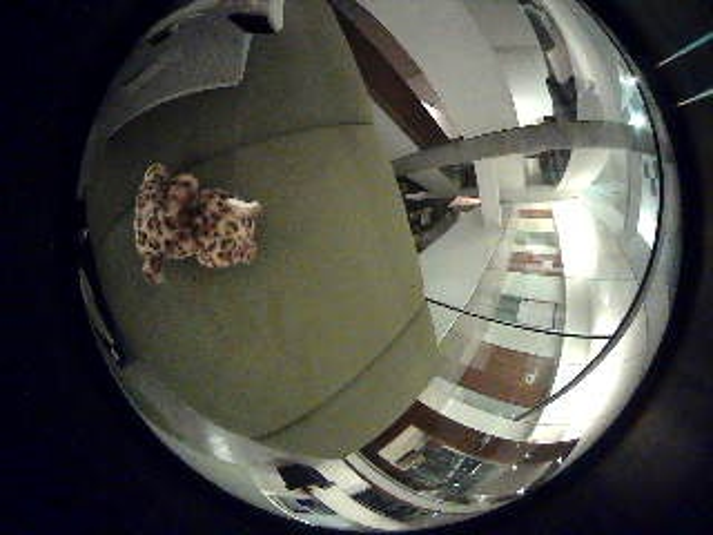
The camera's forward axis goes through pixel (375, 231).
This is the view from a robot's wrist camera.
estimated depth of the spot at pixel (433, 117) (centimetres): 509
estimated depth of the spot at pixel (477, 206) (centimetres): 594
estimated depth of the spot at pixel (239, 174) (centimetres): 20
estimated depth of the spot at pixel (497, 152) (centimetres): 321
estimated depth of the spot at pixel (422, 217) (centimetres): 605
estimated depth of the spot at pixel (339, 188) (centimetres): 31
